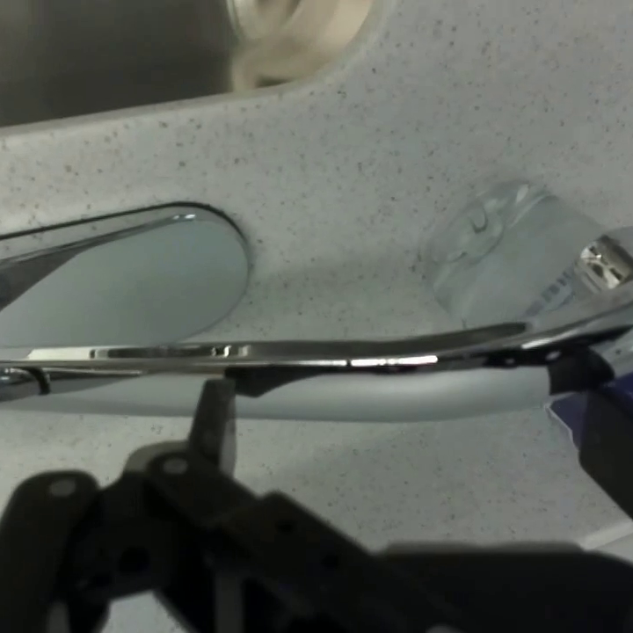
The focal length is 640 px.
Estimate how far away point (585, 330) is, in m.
0.152
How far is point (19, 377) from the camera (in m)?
0.184
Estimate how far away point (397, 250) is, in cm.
29.8
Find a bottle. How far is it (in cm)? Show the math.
Position in the image: (506, 247)
Edge pixels: (433, 289), (589, 218)
Span in the image = √((589 − 433)² + (289 − 218)²) = 171 px
Physical span ≈ 7.4 cm
Distance = focal length × physical span ÷ span in the image = 640 × 7.4 ÷ 171 = 27.7 cm
